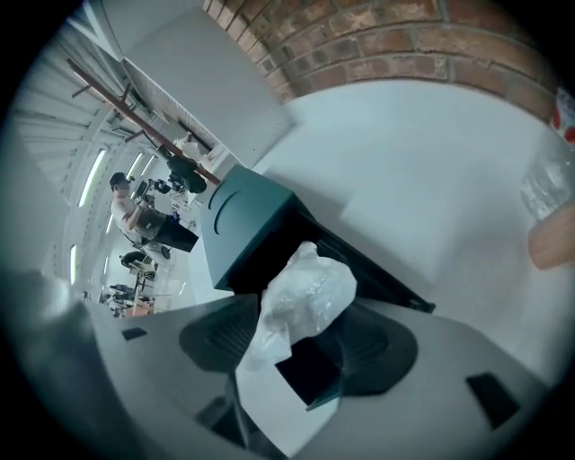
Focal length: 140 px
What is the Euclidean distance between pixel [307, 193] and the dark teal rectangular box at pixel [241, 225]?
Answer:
approx. 12.5 cm
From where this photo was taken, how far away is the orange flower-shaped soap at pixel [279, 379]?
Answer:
not in this picture
